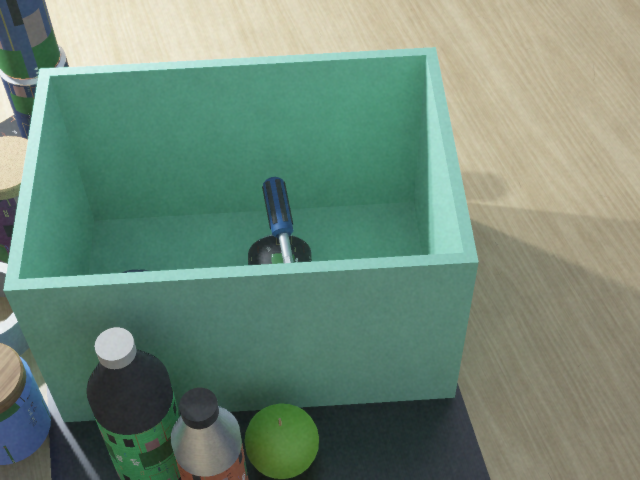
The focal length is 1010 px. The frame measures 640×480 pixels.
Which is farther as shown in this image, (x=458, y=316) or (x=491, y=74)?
(x=491, y=74)

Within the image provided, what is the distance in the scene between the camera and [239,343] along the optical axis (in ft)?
2.895

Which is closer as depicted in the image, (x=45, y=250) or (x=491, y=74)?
(x=45, y=250)

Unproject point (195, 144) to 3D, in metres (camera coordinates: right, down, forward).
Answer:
(-0.129, -0.099, 1.040)

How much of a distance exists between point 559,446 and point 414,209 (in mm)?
313

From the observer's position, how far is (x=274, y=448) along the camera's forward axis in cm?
89.0

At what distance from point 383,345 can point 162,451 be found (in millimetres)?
214

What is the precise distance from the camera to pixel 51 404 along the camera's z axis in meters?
0.986

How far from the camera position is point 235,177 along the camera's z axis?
1084 millimetres

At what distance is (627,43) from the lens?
1.300m

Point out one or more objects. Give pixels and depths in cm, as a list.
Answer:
- bottle (133, 408): 80.3 cm

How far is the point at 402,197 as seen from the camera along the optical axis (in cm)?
112.7

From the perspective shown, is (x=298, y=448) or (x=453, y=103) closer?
(x=298, y=448)

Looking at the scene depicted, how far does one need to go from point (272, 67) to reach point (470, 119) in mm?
343

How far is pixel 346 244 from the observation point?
1098 millimetres

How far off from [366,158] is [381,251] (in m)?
0.102

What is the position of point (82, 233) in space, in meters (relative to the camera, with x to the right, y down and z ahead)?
(-0.250, -0.007, 1.060)

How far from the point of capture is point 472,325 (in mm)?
1037
